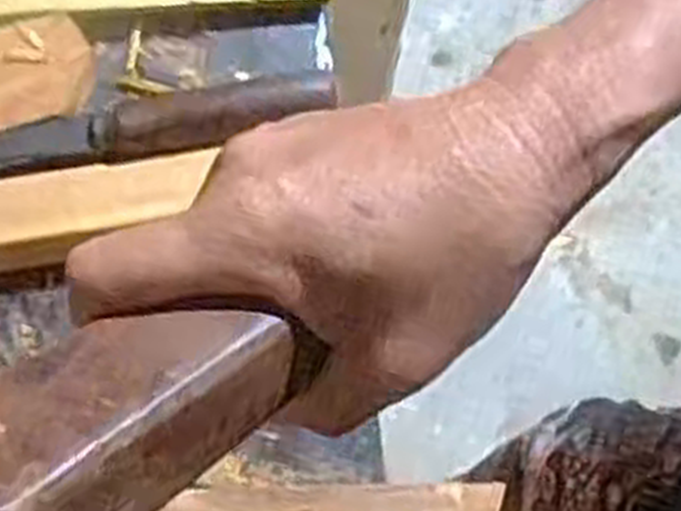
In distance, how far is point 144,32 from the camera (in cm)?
65.5

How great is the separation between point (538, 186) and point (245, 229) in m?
0.07

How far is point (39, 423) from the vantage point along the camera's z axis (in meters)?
0.25

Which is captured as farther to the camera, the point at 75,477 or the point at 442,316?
the point at 442,316

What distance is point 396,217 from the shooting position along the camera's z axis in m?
0.28

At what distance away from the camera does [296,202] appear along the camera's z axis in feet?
0.93

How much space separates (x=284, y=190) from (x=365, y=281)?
0.03 metres

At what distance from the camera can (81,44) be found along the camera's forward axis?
0.64m

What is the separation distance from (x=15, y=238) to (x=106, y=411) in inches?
14.02

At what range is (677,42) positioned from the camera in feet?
0.96

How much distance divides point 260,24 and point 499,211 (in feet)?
1.34

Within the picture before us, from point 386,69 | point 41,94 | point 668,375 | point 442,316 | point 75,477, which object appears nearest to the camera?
point 75,477

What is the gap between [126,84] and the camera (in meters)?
0.65

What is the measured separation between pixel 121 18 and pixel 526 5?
3.082 ft

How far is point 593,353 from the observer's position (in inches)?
53.75

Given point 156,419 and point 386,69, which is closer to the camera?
point 156,419

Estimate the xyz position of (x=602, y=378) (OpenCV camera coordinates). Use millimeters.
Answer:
(302, 144, 1363)

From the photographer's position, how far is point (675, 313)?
136.2 centimetres

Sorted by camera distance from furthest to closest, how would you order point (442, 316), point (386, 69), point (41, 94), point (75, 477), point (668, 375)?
point (668, 375)
point (386, 69)
point (41, 94)
point (442, 316)
point (75, 477)

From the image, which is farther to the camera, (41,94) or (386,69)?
(386,69)

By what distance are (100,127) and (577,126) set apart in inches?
14.92

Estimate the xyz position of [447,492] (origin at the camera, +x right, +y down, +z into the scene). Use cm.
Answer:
(5.1, 11.5, 56.1)

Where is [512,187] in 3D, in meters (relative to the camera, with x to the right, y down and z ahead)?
(0.041, -0.016, 0.284)
